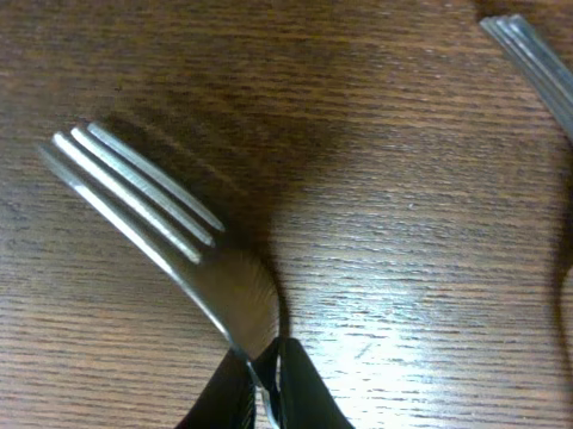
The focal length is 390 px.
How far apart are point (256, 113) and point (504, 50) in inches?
2.07

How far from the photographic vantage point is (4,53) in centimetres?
7.6

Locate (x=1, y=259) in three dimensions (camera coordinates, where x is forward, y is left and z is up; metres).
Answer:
(0.091, 0.070, -0.011)

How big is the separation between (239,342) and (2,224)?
63mm

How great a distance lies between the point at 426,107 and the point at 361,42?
0.066ft

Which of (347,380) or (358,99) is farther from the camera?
(347,380)

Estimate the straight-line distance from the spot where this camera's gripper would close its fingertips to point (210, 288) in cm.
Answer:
2.2

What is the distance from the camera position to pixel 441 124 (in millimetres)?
86

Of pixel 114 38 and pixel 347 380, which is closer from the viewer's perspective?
pixel 114 38

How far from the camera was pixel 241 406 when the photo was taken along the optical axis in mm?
62

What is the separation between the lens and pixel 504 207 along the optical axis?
93 millimetres

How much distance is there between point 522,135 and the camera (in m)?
0.09

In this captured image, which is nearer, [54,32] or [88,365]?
[54,32]

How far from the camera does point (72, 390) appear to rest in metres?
0.10

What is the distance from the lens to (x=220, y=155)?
0.280ft

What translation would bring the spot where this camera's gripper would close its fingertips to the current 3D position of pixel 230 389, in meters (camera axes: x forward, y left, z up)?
(-0.028, 0.004, 0.004)

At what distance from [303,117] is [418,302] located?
55 mm

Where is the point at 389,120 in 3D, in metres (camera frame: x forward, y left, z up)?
(0.085, -0.022, 0.020)

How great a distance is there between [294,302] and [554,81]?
0.241 ft

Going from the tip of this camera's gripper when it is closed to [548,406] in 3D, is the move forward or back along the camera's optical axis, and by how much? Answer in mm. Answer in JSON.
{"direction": "forward", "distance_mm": 18}

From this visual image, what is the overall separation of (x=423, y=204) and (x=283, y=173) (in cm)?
3.3

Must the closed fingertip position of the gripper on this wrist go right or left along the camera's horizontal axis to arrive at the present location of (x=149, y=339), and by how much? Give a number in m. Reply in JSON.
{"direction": "left", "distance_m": 0.030}

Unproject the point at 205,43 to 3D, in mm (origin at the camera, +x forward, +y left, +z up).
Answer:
(78, 17, 35)

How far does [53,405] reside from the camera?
105mm

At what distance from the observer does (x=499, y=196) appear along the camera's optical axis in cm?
9.2
